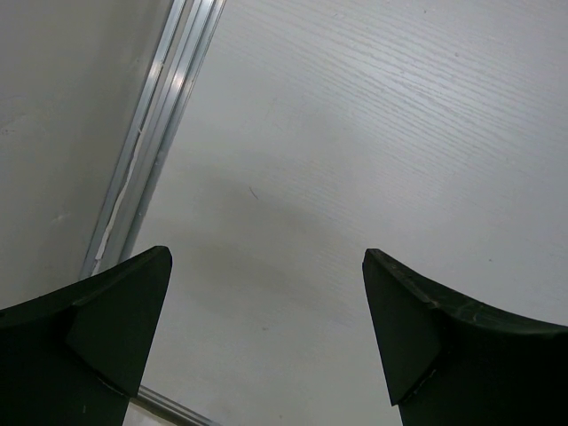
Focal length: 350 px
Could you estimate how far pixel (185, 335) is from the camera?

~363mm

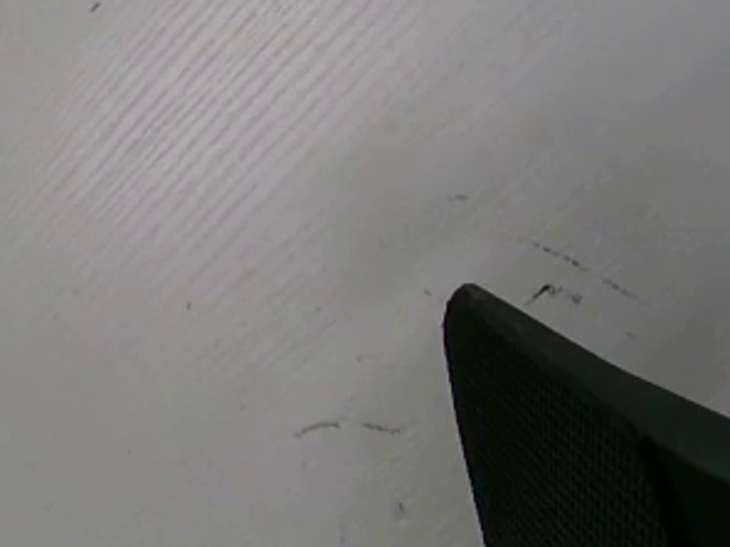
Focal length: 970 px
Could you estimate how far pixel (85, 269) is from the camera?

~322mm

